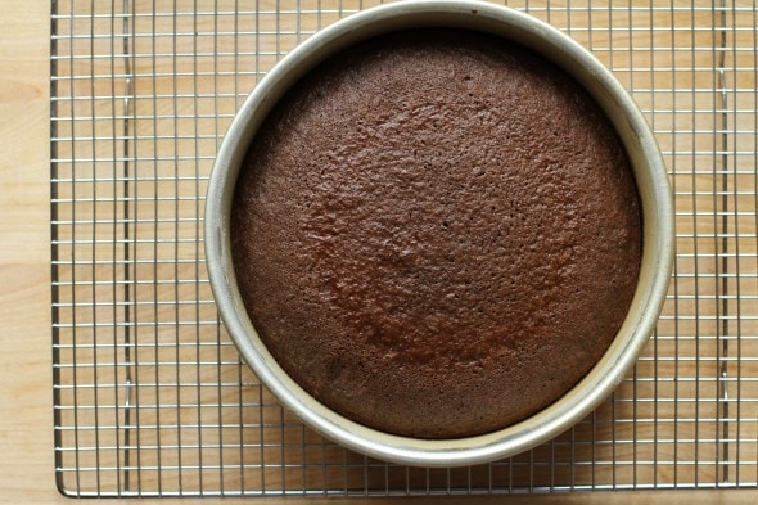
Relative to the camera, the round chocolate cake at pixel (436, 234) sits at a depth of 737 mm.
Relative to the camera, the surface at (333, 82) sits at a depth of 757 mm.
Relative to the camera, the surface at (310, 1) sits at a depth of 813 mm.
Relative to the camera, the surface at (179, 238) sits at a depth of 817 mm.
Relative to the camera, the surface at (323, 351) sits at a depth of 752 mm.
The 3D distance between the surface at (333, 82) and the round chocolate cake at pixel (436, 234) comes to 103 mm.
